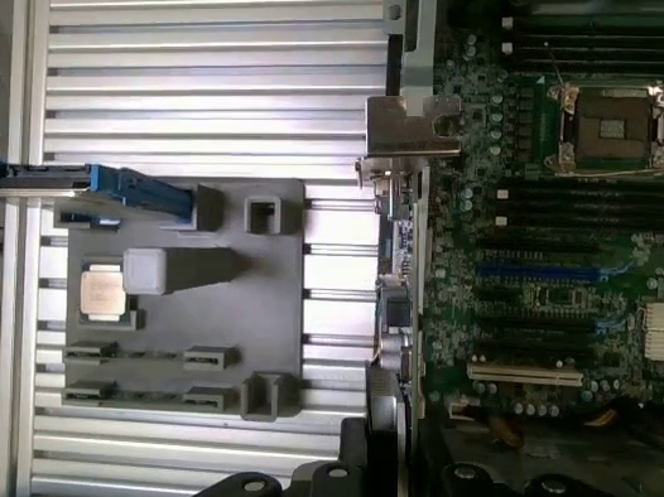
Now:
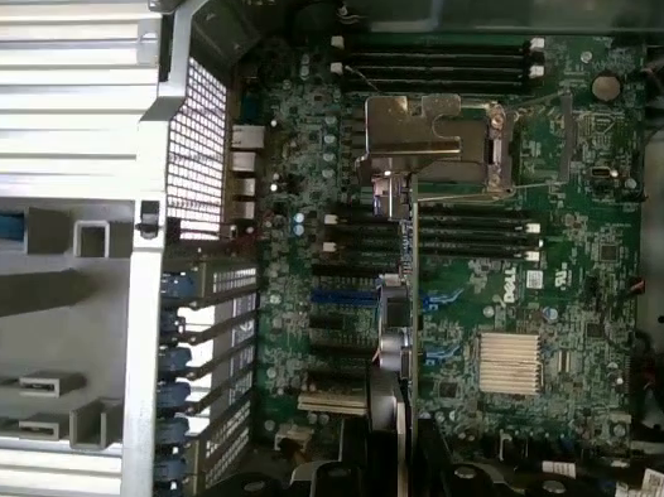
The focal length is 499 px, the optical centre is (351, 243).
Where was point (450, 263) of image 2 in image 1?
[613, 236]
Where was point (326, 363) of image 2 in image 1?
[490, 335]
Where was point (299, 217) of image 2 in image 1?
[468, 193]
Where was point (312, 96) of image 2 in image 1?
[475, 76]
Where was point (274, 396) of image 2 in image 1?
[439, 367]
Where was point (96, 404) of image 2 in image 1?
[256, 377]
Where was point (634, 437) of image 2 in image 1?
out of view
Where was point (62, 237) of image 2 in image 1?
[217, 215]
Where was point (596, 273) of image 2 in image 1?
out of view
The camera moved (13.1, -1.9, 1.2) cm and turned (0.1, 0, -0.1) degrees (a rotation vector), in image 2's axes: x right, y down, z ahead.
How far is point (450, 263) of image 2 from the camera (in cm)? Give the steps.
Same point in image 1: (613, 236)
Lens distortion: small
Corrected for the turn = (613, 236) rotated by (-0.1, 0, 0.1) degrees = (613, 237)
Parallax in x = 613 - 450 = 163 px
Pixels from centre = 613 - 351 = 262 px
Depth = (focal length * move right - pixels from centre * move ahead) / parallax = (499 * 13.1 - 262 * 1.2) / 163 = (6536.9 - 314.4) / 163 = 6222.5 / 163 = 38.2 cm
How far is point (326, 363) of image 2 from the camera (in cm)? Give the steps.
Same point in image 1: (490, 335)
Lens distortion: small
Corrected for the turn = (490, 335) rotated by (-0.1, 0, 0.1) degrees = (490, 336)
Parallax in x = 490 - 326 = 164 px
Pixels from centre = 490 - 351 = 139 px
Depth = (focal length * move right - pixels from centre * move ahead) / parallax = (499 * 13.1 - 139 * 1.2) / 164 = (6536.9 - 166.8) / 164 = 6370.1 / 164 = 38.8 cm
